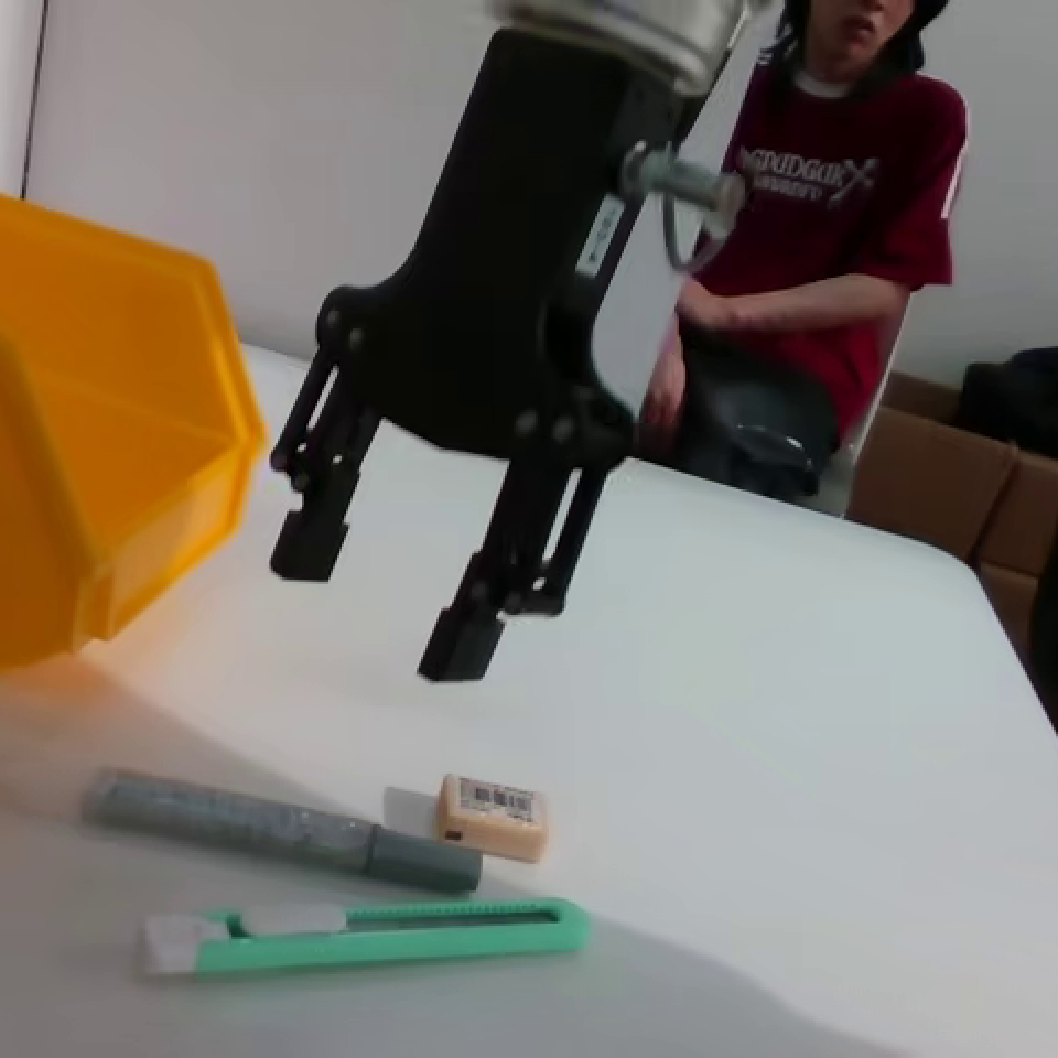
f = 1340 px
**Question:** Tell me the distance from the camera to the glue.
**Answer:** 0.375 m

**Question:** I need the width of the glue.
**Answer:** 0.016 m

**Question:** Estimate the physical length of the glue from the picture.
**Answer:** 0.112 m

